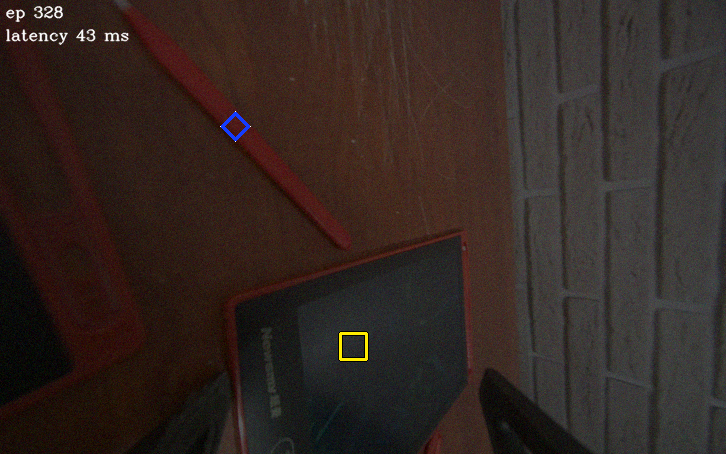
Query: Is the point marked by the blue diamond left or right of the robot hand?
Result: left
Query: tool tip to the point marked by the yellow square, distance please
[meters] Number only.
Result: 0.04
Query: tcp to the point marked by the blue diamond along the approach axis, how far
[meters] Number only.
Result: 0.04
